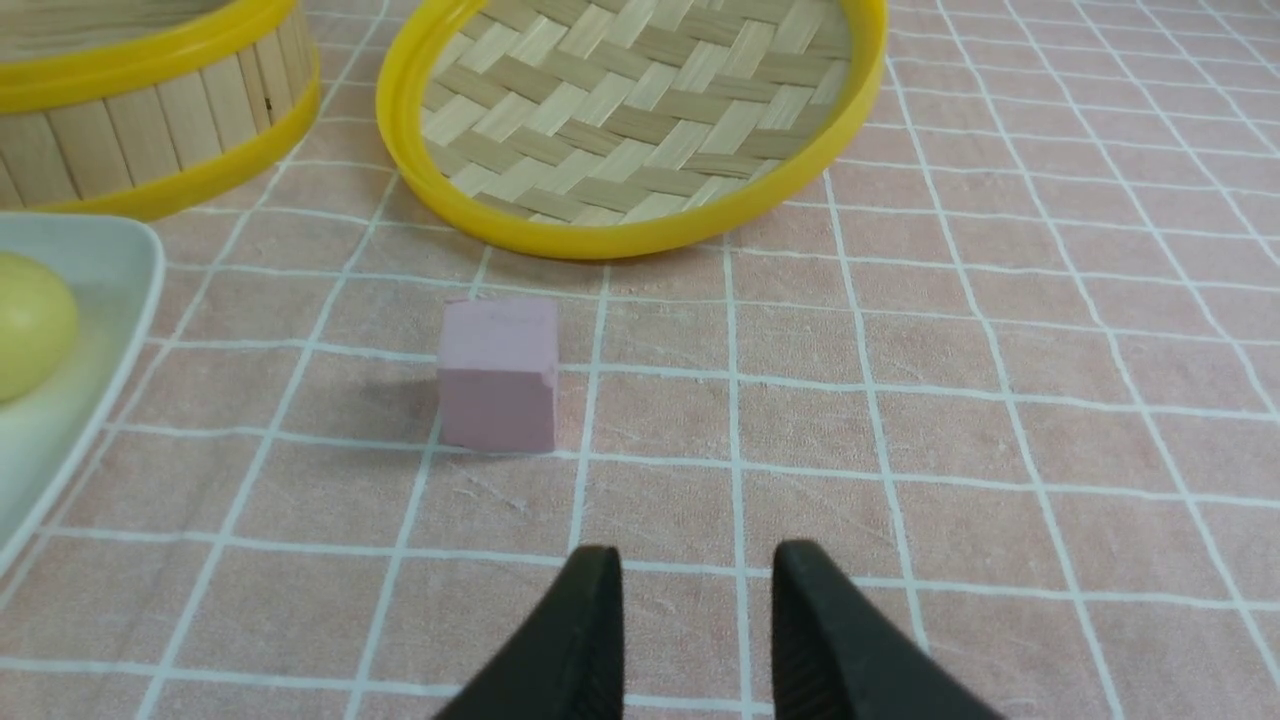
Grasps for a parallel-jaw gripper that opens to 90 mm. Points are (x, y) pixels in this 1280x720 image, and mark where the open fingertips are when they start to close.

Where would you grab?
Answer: [[409, 393], [593, 400]]

